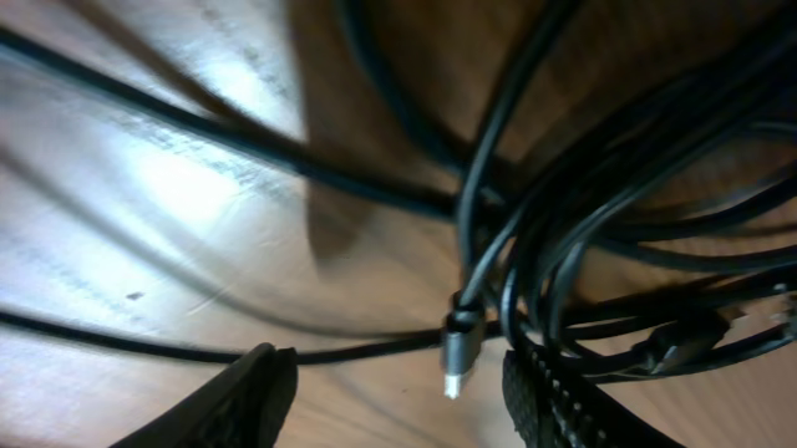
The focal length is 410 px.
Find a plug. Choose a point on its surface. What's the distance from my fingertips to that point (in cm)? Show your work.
Where the fingertips would meet: at (397, 368), depth: about 9.5 cm
Plug: at (463, 325), depth: about 10.2 cm
Forward = object depth - fingertip depth = 10.2 - 9.5 = 0.7 cm
Right of the fingertips: about 1.7 cm
Down from the fingertips: about -0.8 cm
Straight-line distance = sqrt(forward^2 + right^2 + down^2) = sqrt(0.7^2 + 1.7^2 + (-0.8)^2) = 2.0 cm
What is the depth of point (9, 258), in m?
0.101
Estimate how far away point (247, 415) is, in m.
0.078
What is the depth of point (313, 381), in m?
0.152
